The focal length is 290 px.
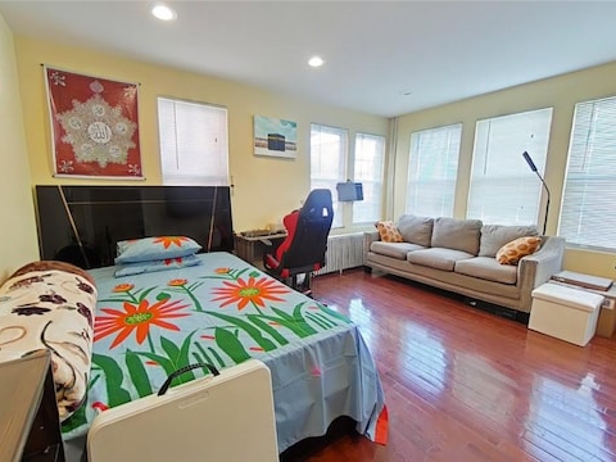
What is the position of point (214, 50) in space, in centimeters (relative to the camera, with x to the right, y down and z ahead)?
(-84, -160, 248)

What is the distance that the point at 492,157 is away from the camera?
406cm

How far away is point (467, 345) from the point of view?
8.36 ft

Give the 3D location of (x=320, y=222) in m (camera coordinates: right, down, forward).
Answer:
(0.09, -0.08, 2.75)

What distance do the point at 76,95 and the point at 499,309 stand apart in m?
4.61

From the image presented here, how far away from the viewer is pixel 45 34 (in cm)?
210

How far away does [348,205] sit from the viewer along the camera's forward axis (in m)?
4.75

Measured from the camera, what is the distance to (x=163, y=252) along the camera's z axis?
8.28 ft

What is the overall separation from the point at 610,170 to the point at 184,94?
4401 millimetres

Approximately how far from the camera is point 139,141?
269 centimetres

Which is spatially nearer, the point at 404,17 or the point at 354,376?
the point at 354,376

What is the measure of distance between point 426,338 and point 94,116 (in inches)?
141

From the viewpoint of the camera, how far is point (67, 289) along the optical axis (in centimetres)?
141

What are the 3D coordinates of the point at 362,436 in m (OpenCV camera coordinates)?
(0.27, 1.09, 1.57)

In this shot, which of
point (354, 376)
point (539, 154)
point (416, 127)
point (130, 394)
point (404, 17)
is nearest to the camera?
point (130, 394)

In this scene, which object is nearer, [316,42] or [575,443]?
[575,443]

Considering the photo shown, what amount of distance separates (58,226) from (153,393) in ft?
7.32

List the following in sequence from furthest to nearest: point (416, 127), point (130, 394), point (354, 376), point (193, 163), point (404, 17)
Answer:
point (416, 127), point (193, 163), point (404, 17), point (354, 376), point (130, 394)

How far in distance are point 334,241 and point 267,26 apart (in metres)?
2.80

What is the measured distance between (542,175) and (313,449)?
387cm

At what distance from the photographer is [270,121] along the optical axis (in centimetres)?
361

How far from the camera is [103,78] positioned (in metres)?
2.45
